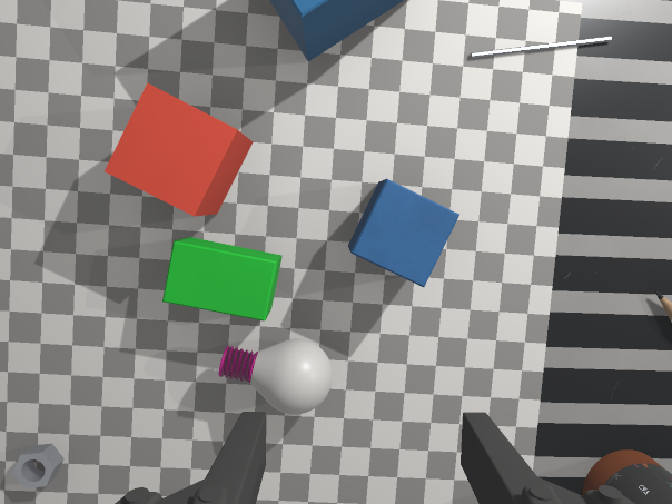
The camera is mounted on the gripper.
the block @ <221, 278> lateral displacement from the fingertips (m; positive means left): 0.066
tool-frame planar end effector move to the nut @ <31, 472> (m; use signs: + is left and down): (0.179, 0.080)
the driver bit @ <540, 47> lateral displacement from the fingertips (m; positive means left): -0.106
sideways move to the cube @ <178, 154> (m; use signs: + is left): 0.081
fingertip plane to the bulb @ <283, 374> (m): 0.090
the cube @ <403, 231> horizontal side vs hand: right
